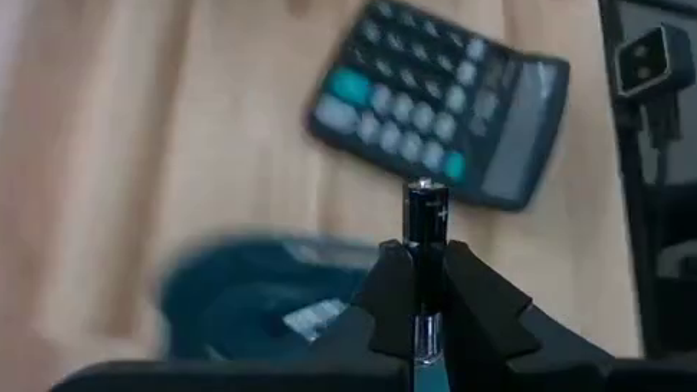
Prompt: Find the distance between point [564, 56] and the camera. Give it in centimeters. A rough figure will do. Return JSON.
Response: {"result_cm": 36}

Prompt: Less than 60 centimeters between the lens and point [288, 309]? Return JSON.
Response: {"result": true}

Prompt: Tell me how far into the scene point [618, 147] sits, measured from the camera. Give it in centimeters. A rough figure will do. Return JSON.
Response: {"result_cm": 35}

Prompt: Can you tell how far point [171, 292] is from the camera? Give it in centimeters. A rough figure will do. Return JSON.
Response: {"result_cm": 24}

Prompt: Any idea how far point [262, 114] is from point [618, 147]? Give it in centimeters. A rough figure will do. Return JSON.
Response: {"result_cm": 27}

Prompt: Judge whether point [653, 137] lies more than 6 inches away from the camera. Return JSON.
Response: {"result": true}

